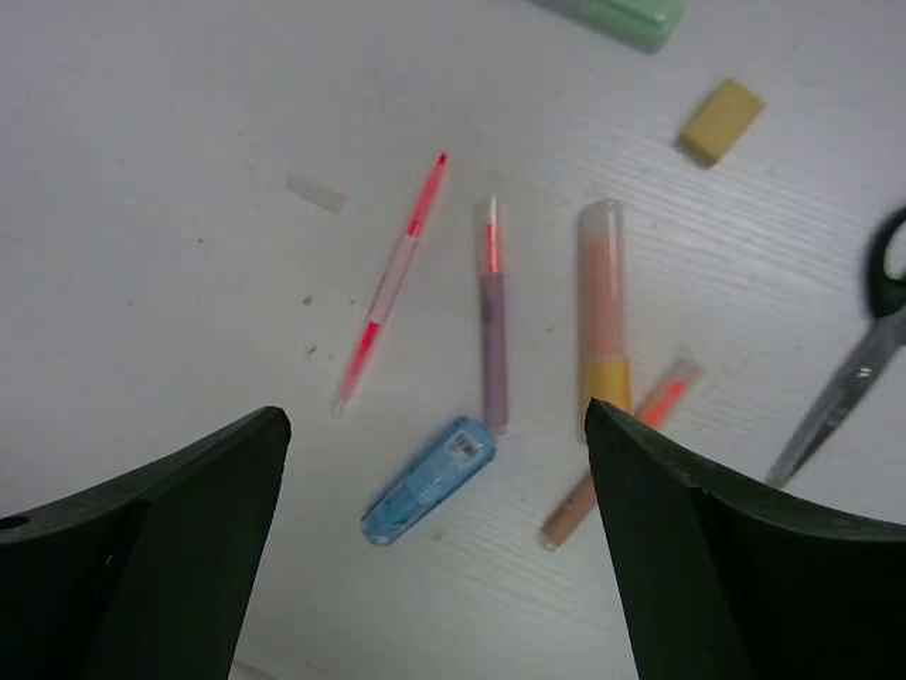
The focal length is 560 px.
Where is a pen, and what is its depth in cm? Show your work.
Position in the image: (401, 258)
Edges: (337, 411), (445, 154)
Apparent size = √((445 − 337)² + (411 − 154)²) = 279 px
Physical size ≈ 14.6 cm
Distance = focal length × physical size ÷ apparent size = 560 × 14.6 ÷ 279 = 29.3 cm
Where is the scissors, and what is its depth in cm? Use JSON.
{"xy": [869, 357], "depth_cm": 26.2}
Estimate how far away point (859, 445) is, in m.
0.267
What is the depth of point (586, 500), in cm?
28.2
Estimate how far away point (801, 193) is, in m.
0.265
